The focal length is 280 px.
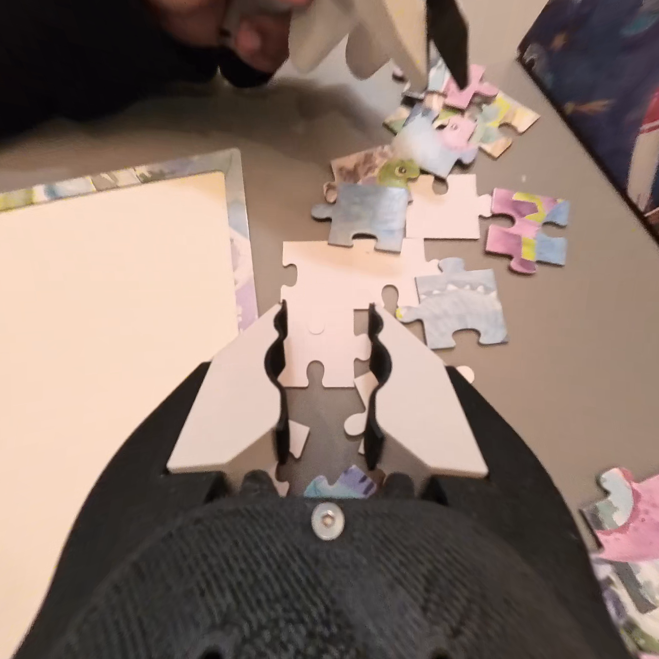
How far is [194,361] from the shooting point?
169mm

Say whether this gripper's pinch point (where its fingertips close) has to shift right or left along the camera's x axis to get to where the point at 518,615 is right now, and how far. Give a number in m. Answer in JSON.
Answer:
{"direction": "right", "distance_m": 0.027}

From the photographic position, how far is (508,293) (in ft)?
0.54

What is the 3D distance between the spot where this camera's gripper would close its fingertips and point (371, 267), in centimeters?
4.3

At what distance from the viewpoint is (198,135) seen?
0.683 ft

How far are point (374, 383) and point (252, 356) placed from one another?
0.09m

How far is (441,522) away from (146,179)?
0.853 ft

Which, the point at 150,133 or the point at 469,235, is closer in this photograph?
the point at 469,235

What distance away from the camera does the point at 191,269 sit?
18.3 cm

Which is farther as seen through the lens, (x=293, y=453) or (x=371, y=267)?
(x=371, y=267)

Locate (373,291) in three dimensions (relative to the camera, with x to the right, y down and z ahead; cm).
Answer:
(2.7, -2.4, 17.2)

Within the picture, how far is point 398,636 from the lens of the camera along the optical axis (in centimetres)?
3.8

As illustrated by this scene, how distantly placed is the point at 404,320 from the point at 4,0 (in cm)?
27.7

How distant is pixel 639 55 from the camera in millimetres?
152

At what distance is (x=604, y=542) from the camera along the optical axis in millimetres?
134

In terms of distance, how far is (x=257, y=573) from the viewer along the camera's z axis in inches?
1.72

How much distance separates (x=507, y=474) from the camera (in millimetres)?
61

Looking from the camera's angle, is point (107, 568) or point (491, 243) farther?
point (491, 243)

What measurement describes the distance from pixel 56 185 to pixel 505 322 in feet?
1.07

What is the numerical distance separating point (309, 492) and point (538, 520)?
0.391ft

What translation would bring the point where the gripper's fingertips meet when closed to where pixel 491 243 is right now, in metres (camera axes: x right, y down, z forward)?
(0.100, -0.039, 0.019)

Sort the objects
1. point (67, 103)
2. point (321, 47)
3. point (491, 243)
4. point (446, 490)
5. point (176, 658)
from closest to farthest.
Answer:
1. point (176, 658)
2. point (446, 490)
3. point (321, 47)
4. point (491, 243)
5. point (67, 103)

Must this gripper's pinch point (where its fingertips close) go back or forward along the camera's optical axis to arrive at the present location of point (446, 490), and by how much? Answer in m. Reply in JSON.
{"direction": "back", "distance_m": 0.094}

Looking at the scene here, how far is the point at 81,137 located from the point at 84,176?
0.04 m

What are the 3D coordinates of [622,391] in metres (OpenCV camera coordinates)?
(0.159, 0.033, 0.149)

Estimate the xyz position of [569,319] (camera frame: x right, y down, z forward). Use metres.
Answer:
(0.139, -0.006, 0.160)

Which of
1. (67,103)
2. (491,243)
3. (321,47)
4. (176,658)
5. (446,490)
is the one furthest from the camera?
(67,103)
